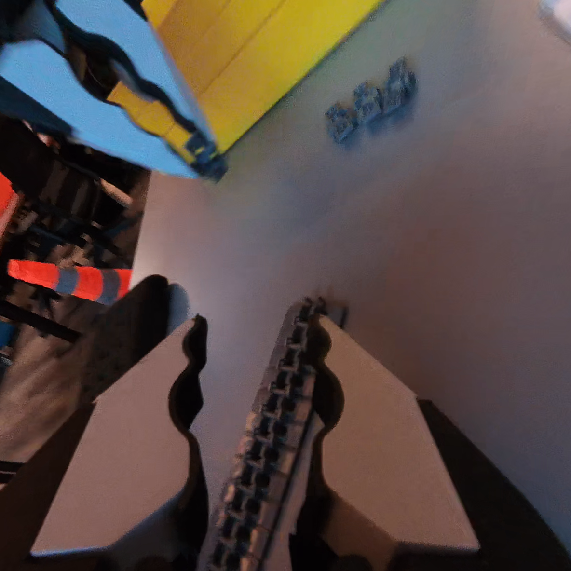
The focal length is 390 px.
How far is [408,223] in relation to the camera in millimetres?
198

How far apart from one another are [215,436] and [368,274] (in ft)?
0.392

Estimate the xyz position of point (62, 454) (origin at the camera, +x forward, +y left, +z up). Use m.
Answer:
(0.071, 0.046, -0.035)

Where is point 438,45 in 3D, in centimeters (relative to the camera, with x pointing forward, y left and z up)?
(25.3, -8.4, 13.0)

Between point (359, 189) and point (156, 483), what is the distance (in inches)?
7.89

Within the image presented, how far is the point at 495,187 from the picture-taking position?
0.177 m

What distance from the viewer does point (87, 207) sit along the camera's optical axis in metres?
2.372

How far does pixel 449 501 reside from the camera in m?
0.066

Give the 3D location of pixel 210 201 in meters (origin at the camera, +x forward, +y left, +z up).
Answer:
(0.370, 0.071, 0.071)

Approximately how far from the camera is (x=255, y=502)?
0.533 feet

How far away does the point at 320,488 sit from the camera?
0.221 feet

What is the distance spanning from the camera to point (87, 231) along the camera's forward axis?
238.5 centimetres

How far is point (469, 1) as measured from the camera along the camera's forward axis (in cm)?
25.5

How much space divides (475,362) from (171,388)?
0.108 meters

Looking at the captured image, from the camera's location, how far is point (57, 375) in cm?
245.9
